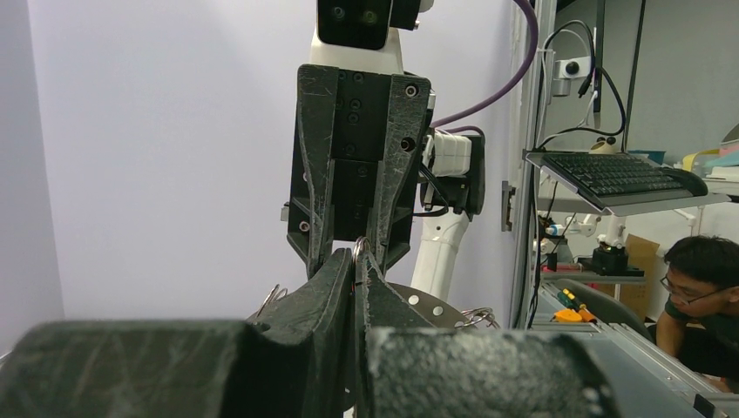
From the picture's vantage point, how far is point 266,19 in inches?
30.20

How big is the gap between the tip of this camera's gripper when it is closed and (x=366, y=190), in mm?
83

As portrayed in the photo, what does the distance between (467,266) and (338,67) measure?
70.2 centimetres

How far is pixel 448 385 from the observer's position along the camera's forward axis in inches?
1.19

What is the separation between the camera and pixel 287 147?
808 mm

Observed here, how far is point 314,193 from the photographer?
0.181 metres

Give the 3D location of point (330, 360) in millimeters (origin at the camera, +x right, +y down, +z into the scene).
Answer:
(-8, 31, 79)

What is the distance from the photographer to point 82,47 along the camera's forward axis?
2.551 feet

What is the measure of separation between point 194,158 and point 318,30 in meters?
0.700

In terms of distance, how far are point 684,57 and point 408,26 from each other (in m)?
3.640

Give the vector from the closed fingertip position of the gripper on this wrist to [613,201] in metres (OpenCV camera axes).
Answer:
(0.397, -0.036, 0.444)

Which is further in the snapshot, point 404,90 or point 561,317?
point 561,317

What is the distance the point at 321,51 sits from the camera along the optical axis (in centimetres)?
21.3

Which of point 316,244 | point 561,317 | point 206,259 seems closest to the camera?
point 316,244

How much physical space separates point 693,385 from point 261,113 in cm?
95.9

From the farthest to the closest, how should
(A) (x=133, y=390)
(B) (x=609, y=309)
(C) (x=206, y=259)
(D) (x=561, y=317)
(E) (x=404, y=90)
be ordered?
(B) (x=609, y=309) > (D) (x=561, y=317) > (C) (x=206, y=259) > (E) (x=404, y=90) > (A) (x=133, y=390)

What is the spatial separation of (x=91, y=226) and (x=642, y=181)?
3.744 ft

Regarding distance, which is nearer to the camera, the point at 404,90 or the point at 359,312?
the point at 359,312

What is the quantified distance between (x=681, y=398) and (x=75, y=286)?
1243 millimetres

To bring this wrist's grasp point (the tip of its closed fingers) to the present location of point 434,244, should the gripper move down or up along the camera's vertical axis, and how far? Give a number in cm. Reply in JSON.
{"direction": "down", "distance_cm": 2.9}

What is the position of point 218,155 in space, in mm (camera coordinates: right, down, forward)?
(-322, -126, 814)

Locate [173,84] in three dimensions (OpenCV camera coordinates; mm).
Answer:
(-409, -272, 791)

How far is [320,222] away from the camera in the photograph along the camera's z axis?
16.8 cm

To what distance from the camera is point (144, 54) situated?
780 mm

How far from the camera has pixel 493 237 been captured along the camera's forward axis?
836 millimetres

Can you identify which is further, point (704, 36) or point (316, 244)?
point (704, 36)

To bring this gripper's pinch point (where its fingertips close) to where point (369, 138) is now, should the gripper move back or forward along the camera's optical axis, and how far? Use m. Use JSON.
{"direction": "forward", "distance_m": 0.071}
